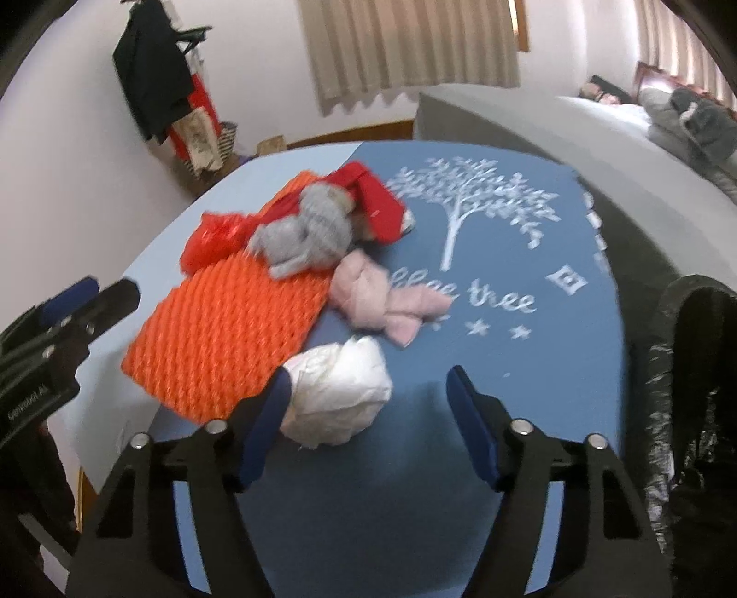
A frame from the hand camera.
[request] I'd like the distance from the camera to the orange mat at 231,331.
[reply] It's 0.134m away.
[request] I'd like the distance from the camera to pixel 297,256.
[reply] It's 0.160m away.
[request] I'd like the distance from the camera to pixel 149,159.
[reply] It's 0.989m away.
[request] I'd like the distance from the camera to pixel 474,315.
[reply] It's 0.169m away.
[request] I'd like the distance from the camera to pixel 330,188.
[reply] It's 0.161m away.
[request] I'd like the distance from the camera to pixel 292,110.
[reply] It's 1.653m away.
